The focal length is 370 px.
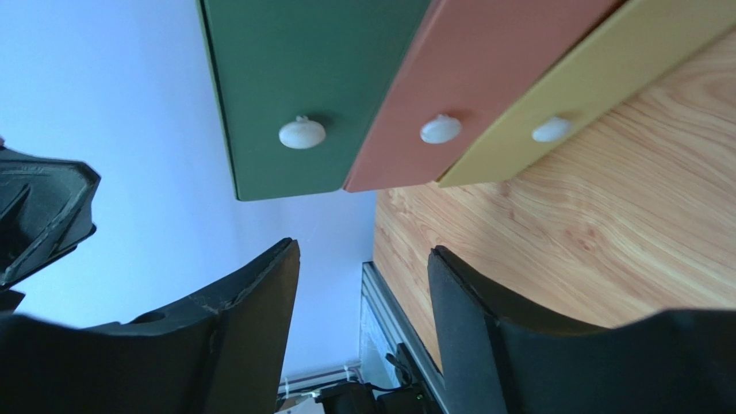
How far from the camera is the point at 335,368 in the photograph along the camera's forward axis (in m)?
0.879

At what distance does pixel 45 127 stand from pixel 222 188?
241mm

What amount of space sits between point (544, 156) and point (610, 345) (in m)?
0.263

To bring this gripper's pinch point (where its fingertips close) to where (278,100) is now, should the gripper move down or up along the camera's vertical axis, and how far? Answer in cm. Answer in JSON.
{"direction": "up", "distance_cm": 6.3}

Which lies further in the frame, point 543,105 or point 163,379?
point 543,105

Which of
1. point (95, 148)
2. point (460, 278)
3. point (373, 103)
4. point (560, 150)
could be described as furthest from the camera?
point (95, 148)

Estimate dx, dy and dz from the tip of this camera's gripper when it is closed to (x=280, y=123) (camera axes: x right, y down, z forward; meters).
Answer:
(-0.039, -0.056, 0.026)

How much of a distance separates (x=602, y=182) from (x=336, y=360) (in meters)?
0.773

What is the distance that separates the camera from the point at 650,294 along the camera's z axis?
8.26 inches

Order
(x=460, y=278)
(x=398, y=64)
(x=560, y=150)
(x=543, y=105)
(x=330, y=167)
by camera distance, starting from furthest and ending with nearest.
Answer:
(x=560, y=150)
(x=330, y=167)
(x=543, y=105)
(x=398, y=64)
(x=460, y=278)

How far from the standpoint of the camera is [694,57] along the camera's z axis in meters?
0.179

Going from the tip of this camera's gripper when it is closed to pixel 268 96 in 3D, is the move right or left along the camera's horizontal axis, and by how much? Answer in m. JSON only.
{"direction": "left", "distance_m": 0.039}

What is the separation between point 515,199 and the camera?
313mm

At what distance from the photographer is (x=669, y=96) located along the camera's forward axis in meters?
0.191

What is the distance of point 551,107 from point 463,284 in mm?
149

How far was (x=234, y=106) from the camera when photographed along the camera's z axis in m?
0.159

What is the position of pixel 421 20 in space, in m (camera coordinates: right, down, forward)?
(0.021, -0.068, 0.135)

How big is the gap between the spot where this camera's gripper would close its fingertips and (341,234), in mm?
581

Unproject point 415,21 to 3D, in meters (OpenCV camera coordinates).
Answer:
(0.019, -0.067, 0.135)

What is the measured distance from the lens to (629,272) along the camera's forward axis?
220 mm

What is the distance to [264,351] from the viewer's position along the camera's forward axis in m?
0.101

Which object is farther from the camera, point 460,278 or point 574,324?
point 460,278

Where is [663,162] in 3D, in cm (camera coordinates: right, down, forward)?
(16.1, -2.3, 19.7)

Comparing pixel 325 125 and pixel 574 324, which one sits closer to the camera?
pixel 574 324

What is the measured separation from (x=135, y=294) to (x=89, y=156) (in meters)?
0.259

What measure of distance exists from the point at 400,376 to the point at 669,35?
1.828 feet

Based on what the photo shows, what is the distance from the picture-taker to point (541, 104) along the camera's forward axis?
0.196m
